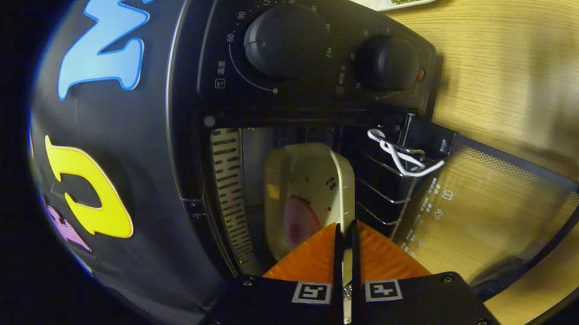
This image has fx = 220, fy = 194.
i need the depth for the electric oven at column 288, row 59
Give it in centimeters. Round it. 7 cm
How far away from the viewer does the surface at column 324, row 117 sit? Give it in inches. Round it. 4 in
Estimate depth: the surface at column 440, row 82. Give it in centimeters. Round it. 13 cm
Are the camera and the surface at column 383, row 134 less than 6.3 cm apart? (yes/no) no
